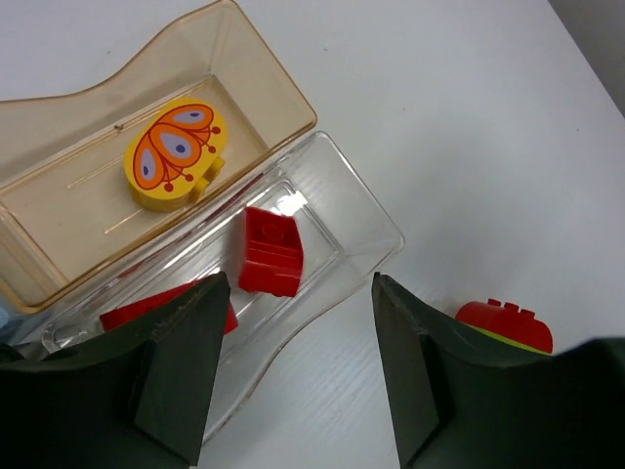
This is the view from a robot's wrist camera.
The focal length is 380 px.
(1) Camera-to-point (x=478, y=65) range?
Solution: The depth is 35.3 cm.
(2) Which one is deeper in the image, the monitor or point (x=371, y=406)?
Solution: I can't spot any monitor.
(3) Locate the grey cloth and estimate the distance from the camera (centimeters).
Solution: I can't spot any grey cloth.
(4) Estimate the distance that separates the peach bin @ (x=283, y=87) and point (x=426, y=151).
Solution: I'd say 12.6 cm.
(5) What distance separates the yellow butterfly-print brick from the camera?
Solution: Estimated at 20.4 cm.
